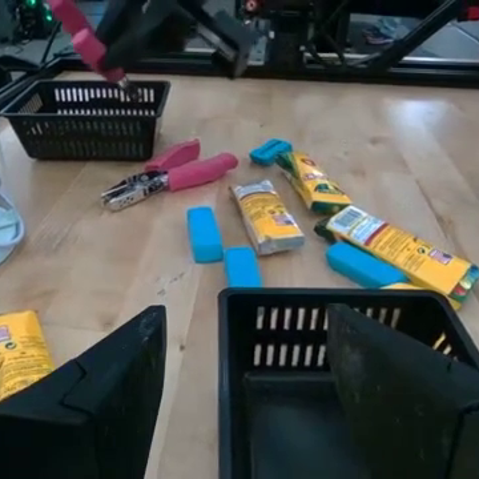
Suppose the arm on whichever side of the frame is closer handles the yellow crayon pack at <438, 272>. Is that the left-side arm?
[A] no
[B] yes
A

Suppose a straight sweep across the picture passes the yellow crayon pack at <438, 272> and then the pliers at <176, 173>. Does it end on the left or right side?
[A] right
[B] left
B

